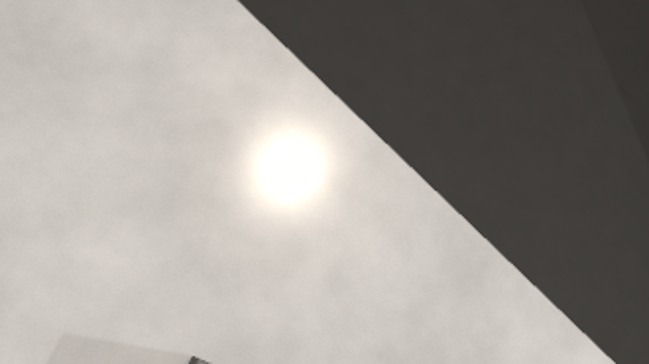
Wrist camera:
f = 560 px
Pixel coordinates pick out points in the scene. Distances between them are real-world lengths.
The spot at (533, 168) and the spot at (189, 2) sit about 110 cm from each other.
Straight-line distance, the spot at (236, 250) to the spot at (533, 134): 114 cm.
From the lens, the spot at (533, 134) is about 129 cm away.
In this image, the depth of the spot at (439, 221) is roughly 33 cm.
The spot at (189, 2) is at a depth of 32 cm.
Ranking the spot at (236, 250) and the spot at (533, 168) by depth, the farther comes out as the spot at (533, 168).
Seen from the camera, the spot at (203, 286) lies at a depth of 28 cm.
